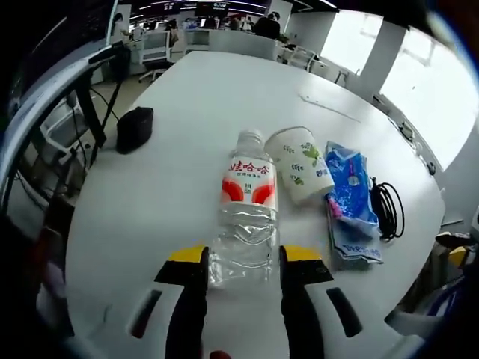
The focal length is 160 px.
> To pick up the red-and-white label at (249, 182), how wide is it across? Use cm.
Approximately 4.2 cm.
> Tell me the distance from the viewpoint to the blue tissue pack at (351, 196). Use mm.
Estimated at 185 mm.
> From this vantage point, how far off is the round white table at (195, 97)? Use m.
I'd say 0.299 m.
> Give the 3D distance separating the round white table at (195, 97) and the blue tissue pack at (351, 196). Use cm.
About 34.4 cm apart.
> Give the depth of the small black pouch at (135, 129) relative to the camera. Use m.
Its depth is about 0.175 m.
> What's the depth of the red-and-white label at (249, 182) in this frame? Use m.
Close to 0.120 m.
